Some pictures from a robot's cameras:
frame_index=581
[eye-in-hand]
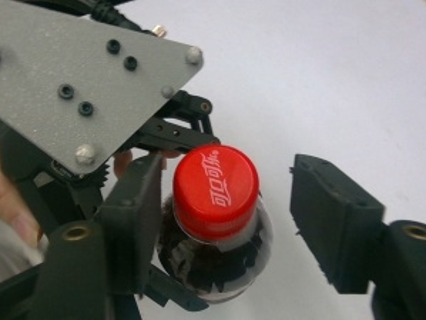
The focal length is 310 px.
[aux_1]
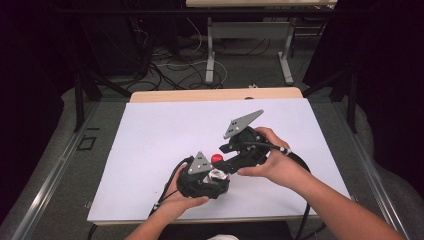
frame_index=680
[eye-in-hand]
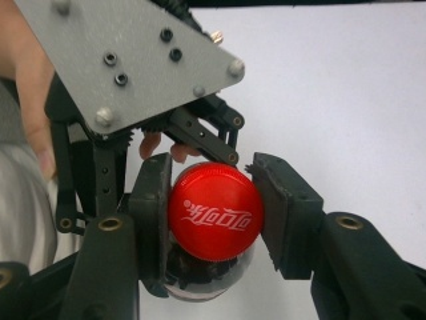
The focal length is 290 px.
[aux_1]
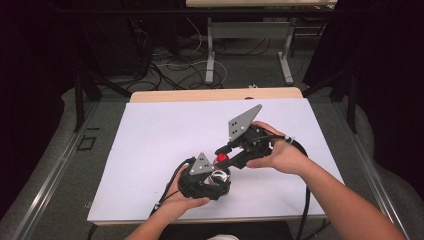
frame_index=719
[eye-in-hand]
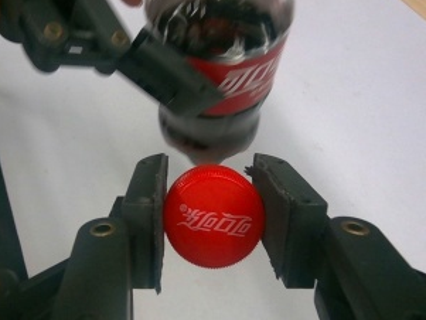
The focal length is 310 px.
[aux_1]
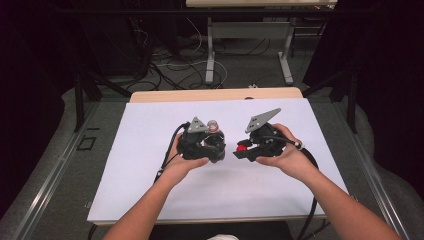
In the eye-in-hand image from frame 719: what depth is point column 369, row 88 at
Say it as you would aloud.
thirteen inches

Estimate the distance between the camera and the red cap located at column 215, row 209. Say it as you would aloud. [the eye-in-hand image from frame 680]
three inches

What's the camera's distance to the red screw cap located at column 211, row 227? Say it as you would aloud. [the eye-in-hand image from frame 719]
three inches

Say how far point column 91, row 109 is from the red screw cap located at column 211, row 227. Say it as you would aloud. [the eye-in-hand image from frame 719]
ten inches

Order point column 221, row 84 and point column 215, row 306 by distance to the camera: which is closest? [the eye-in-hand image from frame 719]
point column 221, row 84

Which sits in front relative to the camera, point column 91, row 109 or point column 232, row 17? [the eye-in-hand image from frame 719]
point column 232, row 17

